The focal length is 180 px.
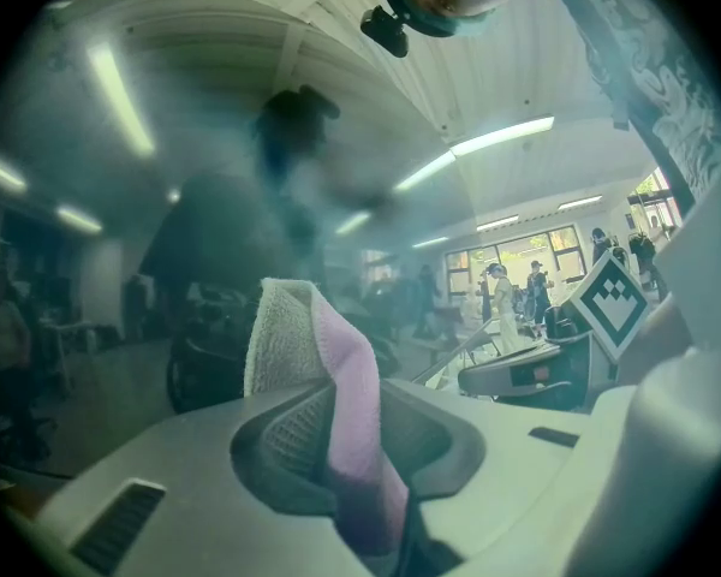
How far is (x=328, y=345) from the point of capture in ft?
0.349

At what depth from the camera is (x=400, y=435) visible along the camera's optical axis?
3.18 inches

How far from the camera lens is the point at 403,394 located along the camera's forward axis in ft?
0.290

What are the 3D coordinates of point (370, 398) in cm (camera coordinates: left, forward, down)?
(-0.6, 9.7, 6.5)

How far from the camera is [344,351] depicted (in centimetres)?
10.7

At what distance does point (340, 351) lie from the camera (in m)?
0.107

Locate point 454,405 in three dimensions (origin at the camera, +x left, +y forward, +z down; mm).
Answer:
(-42, 67, 51)

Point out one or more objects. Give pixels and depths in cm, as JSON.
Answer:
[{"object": "cloth", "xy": [356, 406], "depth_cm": 9.6}]

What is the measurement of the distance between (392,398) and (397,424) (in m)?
0.015

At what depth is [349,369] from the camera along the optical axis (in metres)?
0.103

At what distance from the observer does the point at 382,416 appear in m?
0.095

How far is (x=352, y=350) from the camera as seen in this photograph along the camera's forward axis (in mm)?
107
